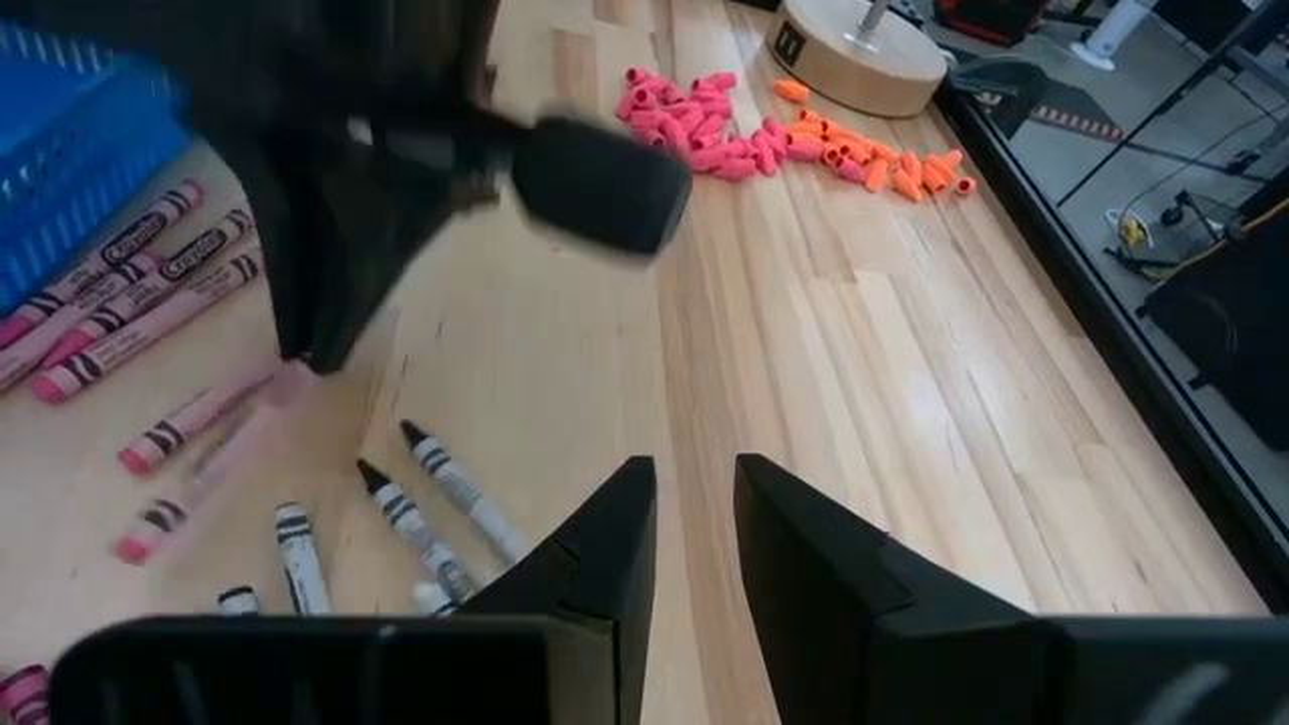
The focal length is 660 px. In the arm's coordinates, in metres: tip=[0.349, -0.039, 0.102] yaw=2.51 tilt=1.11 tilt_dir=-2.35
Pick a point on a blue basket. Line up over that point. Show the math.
Blue basket: at (91, 131)
Spot straight below the gripper: (568, 677)
Offset right in the image ≈ -0.178 m
Offset up in the image ≈ 0.136 m
Image right, in the arm's axes = (cos(yaw), sin(yaw)) = (cos(2.51), sin(2.51)) = (-0.807, 0.590)
Image up, in the arm's axes = (-sin(yaw), cos(yaw)) = (-0.590, -0.807)
Move = offset right × image right + offset up × image up = -0.178 × (-0.807, 0.590) + 0.136 × (-0.590, -0.807) = (0.063, -0.215) m
New position = tip + move = (0.349, -0.039) + (0.063, -0.215) = (0.412, -0.254) m
Length of the move = √(0.063² + (-0.215)²) = 0.224 m
Lined up before moving (within 0.02 m)? 0.224 ≥ 0.02, so no
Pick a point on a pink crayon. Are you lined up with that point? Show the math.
Pink crayon: at (61, 381)
Spot straight below the gripper: (568, 677)
Offset right in the image ≈ -0.161 m
Offset up in the image ≈ 0.067 m
Image right, in the arm's axes = (cos(yaw), sin(yaw)) = (cos(2.51), sin(2.51)) = (-0.807, 0.590)
Image up, in the arm's axes = (-sin(yaw), cos(yaw)) = (-0.590, -0.807)
Move = offset right × image right + offset up × image up = -0.161 × (-0.807, 0.590) + 0.067 × (-0.590, -0.807) = (0.090, -0.149) m
New position = tip + move = (0.349, -0.039) + (0.090, -0.149) = (0.439, -0.188) m
Length of the move = √(0.090² + (-0.149)²) = 0.174 m
Lined up (within 0.02 m)? 0.174 ≥ 0.02, so no
